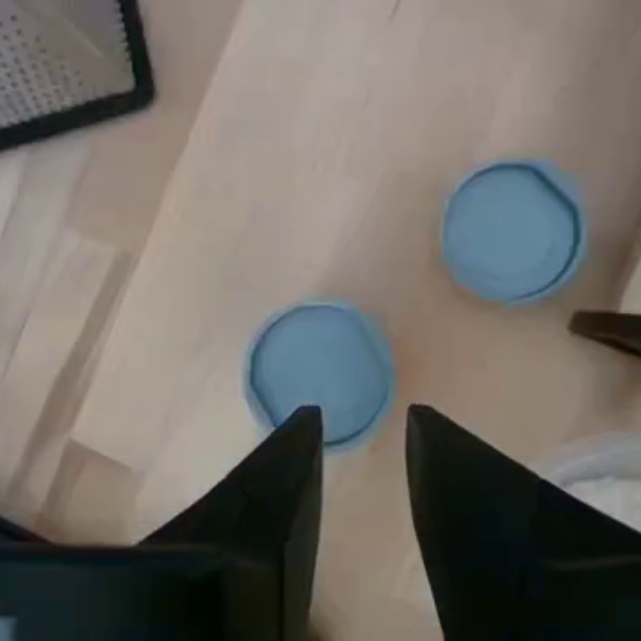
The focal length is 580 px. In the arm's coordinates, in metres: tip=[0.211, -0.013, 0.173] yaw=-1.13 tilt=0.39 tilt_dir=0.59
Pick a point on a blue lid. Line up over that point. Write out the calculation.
Blue lid: pixel (321, 367)
Going straight down, the gripper lands at: (353, 383)
Gap right in the image ≈ -0.014 m
Gap up in the image ≈ 0.006 m
Image right, in the arm's axes = (cos(yaw), sin(yaw)) = (cos(-1.13), sin(-1.13)) = (0.427, -0.904)
Image up, in the arm's axes = (-sin(yaw), cos(yaw)) = (0.904, 0.427)
Move = gap right * image right + gap up * image up = -0.014 * (0.427, -0.904) + 0.006 * (0.904, 0.427) = (-0.001, 0.015) m
Goal = tip + move = (0.211, -0.013) + (-0.001, 0.015) = (0.210, 0.002) m
Length of the move = sqrt((-0.001)^2 + 0.015^2) = 0.015 m
Lined up before moving (within 0.02 m)? 0.015 < 0.02, so yes
